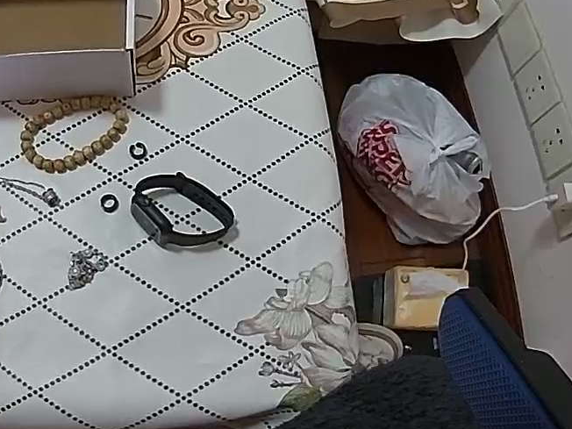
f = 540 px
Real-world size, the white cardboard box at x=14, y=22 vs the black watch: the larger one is the white cardboard box.
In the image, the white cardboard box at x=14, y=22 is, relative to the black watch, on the left.
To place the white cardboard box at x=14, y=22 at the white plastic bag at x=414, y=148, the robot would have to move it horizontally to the right in the image.
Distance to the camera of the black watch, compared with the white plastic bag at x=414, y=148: closer.
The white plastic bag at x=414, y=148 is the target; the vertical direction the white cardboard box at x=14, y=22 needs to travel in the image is down.
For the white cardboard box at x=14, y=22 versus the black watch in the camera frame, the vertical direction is up.
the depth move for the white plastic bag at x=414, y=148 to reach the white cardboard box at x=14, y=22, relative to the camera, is closer
